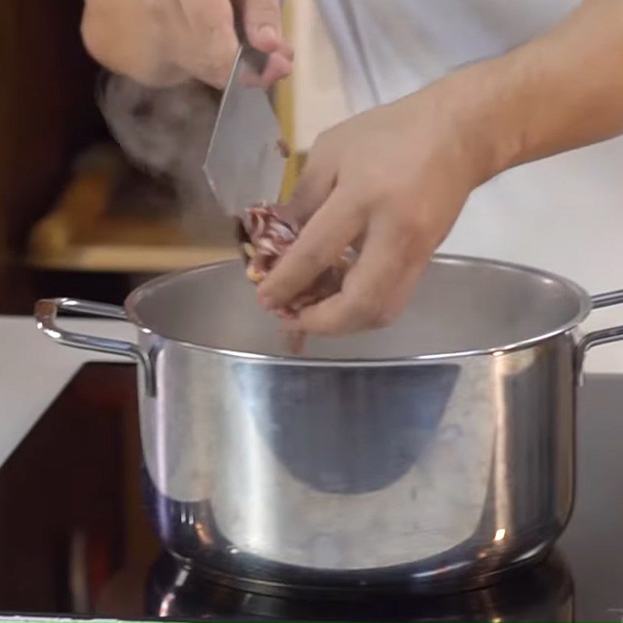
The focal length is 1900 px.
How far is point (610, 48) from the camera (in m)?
1.12
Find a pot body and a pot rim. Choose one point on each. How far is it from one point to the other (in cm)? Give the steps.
Pot body: at (361, 463), depth: about 102.5 cm
Pot rim: at (373, 362), depth: about 100.8 cm
Difference across the image: about 5.5 cm
Depth difference = 102.5 - 100.8 = 1.7 cm
Distance = sqrt(difference across the image^2 + depth difference^2) = sqrt(5.5^2 + 1.7^2) = 5.8 cm
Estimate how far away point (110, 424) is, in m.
1.33
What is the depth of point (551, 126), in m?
1.12
